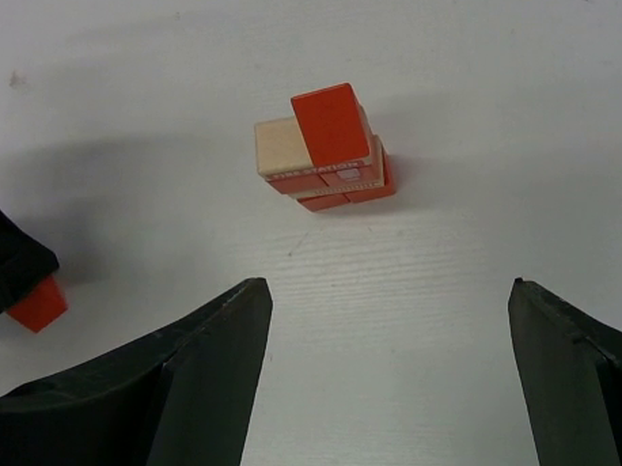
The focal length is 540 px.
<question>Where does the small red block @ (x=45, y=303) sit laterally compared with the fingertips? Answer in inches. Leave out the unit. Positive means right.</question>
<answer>-9</answer>
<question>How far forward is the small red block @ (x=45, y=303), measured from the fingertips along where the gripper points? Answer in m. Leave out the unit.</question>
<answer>0.11</answer>
